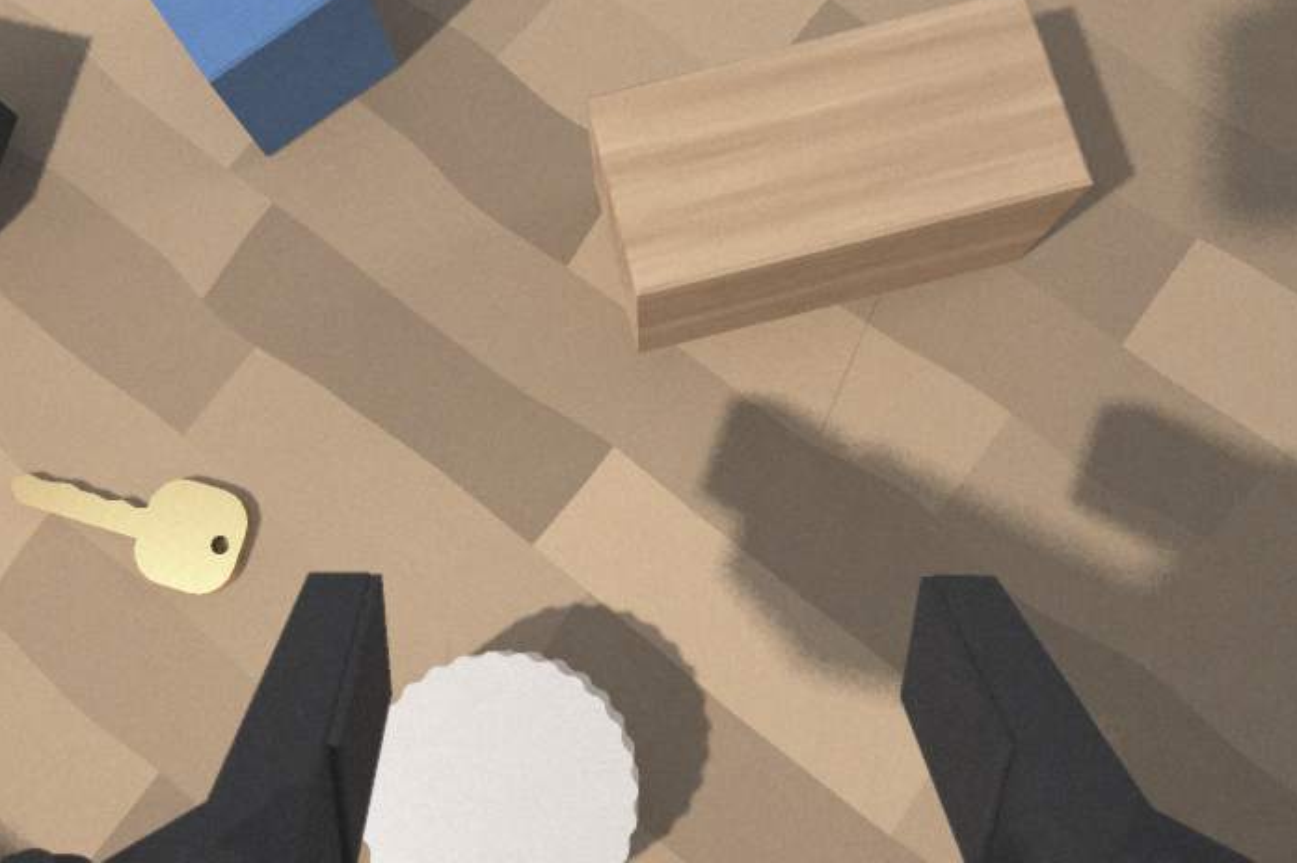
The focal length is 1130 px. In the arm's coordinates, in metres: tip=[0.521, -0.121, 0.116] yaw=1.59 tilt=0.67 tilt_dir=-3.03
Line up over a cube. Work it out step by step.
Cube: pixel (276, 41)
Going straight down, the gripper lands at: (646, 637)
Error right in the image ~ -0.073 m
Error up in the image ~ 0.114 m
Image right, in the arm's axes = (cos(yaw), sin(yaw)) = (cos(1.59), sin(1.59)) = (-0.019, 1.000)
Image up, in the arm's axes = (-sin(yaw), cos(yaw)) = (-1.000, -0.019)
Move = error right * image right + error up * image up = -0.073 * (-0.019, 1.000) + 0.114 * (-1.000, -0.019) = (-0.113, -0.075) m
Target = tip + move = (0.521, -0.121) + (-0.113, -0.075) = (0.408, -0.196) m
Distance to move = sqrt((-0.113)**2 + (-0.075)**2) = 0.136 m
Lined up already (within 0.02 m)? 0.136 >= 0.02, so no
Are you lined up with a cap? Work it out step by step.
Cap: pixel (503, 767)
Going straight down, the gripper lands at: (646, 637)
Error right in the image ~ -0.025 m
Error up in the image ~ -0.024 m
Image right, in the arm's axes = (cos(yaw), sin(yaw)) = (cos(1.59), sin(1.59)) = (-0.019, 1.000)
Image up, in the arm's axes = (-sin(yaw), cos(yaw)) = (-1.000, -0.019)
Move = error right * image right + error up * image up = -0.025 * (-0.019, 1.000) + (-0.024) * (-1.000, -0.019) = (0.024, -0.025) m
Target = tip + move = (0.521, -0.121) + (0.024, -0.025) = (0.545, -0.146) m
Distance to move = sqrt(0.024**2 + (-0.025)**2) = 0.035 m
Lined up (within 0.02 m)? 0.035 >= 0.02, so no
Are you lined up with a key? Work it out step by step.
Key: pixel (160, 527)
Going straight down, the gripper lands at: (646, 637)
Error right in the image ~ -0.102 m
Error up in the image ~ 0.022 m
Image right, in the arm's axes = (cos(yaw), sin(yaw)) = (cos(1.59), sin(1.59)) = (-0.019, 1.000)
Image up, in the arm's axes = (-sin(yaw), cos(yaw)) = (-1.000, -0.019)
Move = error right * image right + error up * image up = -0.102 * (-0.019, 1.000) + 0.022 * (-1.000, -0.019) = (-0.020, -0.102) m
Target = tip + move = (0.521, -0.121) + (-0.020, -0.102) = (0.501, -0.223) m
Distance to move = sqrt((-0.020)**2 + (-0.102)**2) = 0.104 m
Lined up (within 0.02 m)? 0.104 >= 0.02, so no
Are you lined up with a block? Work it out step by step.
Block: pixel (832, 168)
Going straight down, the gripper lands at: (646, 637)
Error right in the image ~ 0.034 m
Error up in the image ~ 0.081 m
Image right, in the arm's axes = (cos(yaw), sin(yaw)) = (cos(1.59), sin(1.59)) = (-0.019, 1.000)
Image up, in the arm's axes = (-sin(yaw), cos(yaw)) = (-1.000, -0.019)
Move = error right * image right + error up * image up = 0.034 * (-0.019, 1.000) + 0.081 * (-1.000, -0.019) = (-0.082, 0.032) m
Target = tip + move = (0.521, -0.121) + (-0.082, 0.032) = (0.439, -0.089) m
Distance to move = sqrt((-0.082)**2 + 0.032**2) = 0.088 m
Lined up (within 0.02 m)? 0.088 >= 0.02, so no
